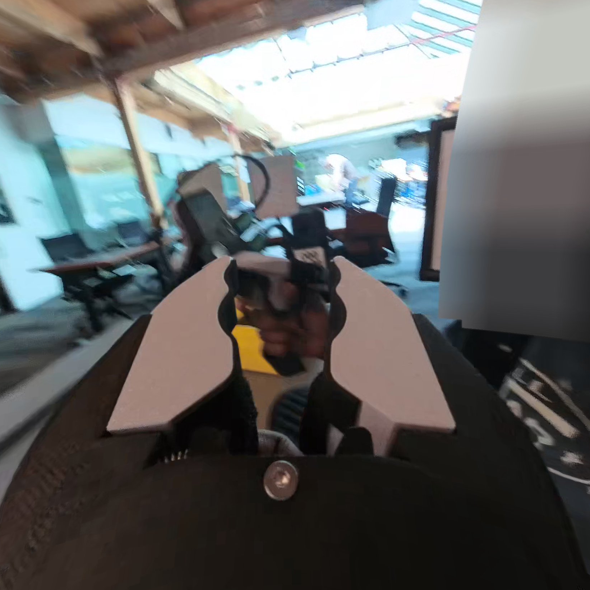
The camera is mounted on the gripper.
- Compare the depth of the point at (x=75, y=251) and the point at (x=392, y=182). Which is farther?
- The point at (x=75, y=251)
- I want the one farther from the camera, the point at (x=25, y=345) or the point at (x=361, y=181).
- The point at (x=361, y=181)
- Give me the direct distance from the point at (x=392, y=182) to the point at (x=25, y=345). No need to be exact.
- 3.7 m
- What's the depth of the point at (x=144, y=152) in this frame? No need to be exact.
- 4.3 m
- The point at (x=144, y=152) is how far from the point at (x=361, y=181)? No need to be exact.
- 3.4 m
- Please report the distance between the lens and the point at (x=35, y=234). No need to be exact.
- 4.4 m
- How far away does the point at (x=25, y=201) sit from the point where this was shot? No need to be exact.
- 4.3 m
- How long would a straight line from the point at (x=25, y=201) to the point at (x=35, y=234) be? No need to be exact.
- 0.5 m
